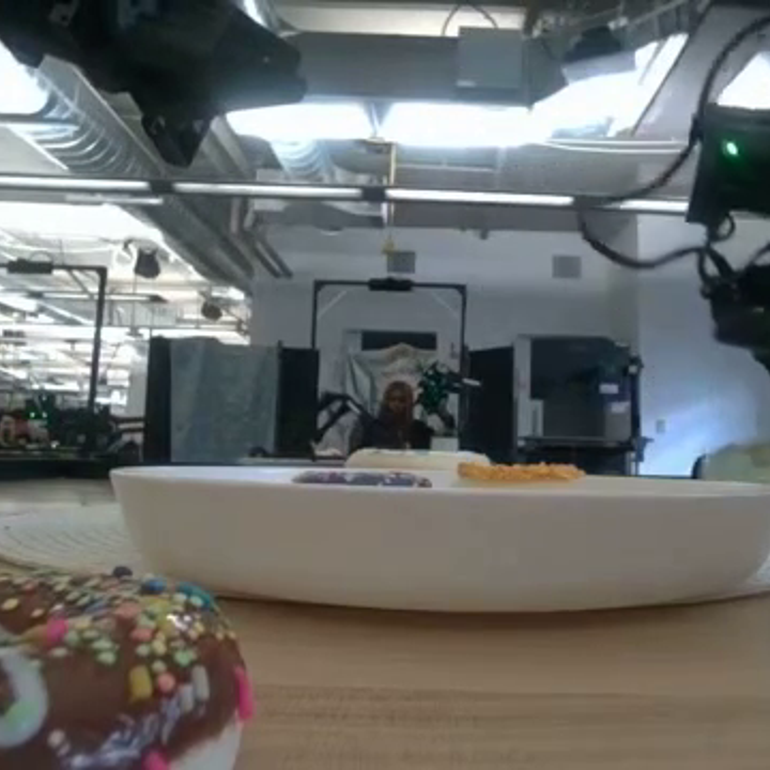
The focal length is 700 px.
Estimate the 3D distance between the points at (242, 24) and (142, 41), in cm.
4.5
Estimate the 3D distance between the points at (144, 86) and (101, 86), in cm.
2.1
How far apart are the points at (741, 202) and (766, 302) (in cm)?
6.8
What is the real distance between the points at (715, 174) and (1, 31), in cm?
39.5
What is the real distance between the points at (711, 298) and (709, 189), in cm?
7.4
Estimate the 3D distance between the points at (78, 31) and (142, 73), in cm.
4.0
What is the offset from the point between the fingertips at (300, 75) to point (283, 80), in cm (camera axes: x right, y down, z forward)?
-1.0, -0.2, 0.8
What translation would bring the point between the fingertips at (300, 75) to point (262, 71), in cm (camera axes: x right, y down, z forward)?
-1.5, 0.3, -1.2
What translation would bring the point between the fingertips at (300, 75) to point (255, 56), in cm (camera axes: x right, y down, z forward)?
-1.7, -0.1, -1.8
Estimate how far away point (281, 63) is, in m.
0.32
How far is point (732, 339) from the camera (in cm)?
40.9
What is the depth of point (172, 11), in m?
0.31
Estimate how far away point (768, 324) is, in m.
0.39
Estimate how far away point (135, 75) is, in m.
0.35
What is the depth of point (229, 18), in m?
0.32
